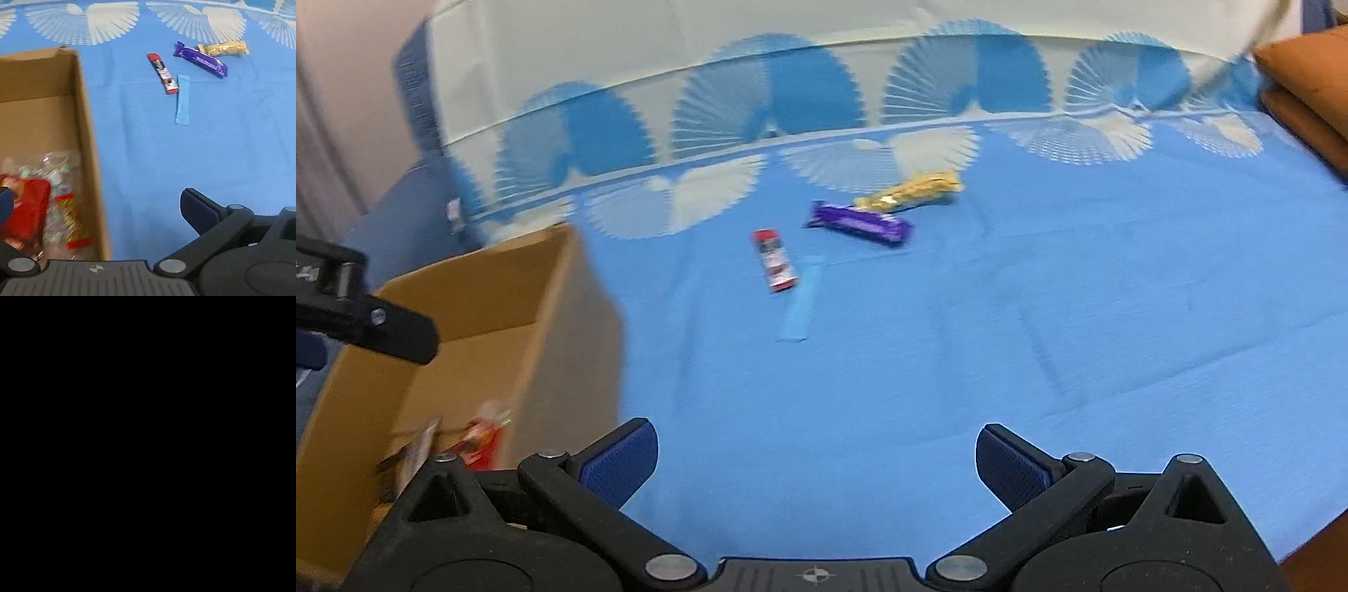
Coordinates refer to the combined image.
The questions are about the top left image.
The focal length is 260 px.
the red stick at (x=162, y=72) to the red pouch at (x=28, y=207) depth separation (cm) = 18
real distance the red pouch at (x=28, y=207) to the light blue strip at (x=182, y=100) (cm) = 32
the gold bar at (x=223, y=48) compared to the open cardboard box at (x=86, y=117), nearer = open cardboard box
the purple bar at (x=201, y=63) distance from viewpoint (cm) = 50
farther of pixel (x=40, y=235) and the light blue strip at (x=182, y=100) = light blue strip at (x=182, y=100)
